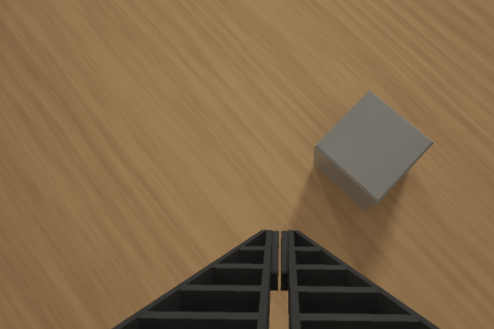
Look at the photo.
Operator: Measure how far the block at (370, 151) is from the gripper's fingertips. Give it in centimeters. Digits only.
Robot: 10.5
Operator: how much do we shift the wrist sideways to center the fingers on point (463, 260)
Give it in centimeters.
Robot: right 11.8
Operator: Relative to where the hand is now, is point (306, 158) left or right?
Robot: right
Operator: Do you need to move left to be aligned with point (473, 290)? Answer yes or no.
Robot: No
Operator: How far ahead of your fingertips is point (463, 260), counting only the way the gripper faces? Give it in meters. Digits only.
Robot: 0.088
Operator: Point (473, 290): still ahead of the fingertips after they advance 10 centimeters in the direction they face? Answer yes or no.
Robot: No
